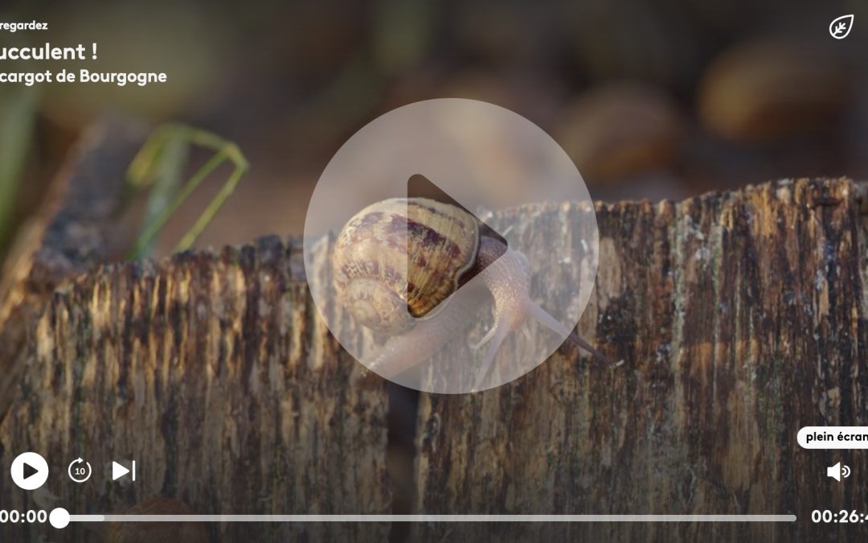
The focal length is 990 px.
**Estimate depth: the snail shell seen at (403, 261).**
Maybe 19.1 cm.

**Kindly provide the distance between the spot at pixel (631, 156) and the snail shell seen at (403, 261).**
That's roughly 8.1 cm.

**What's the 3D distance the spot at pixel (199, 2) to the spot at pixel (237, 428)?**
Just about 8.4 cm.

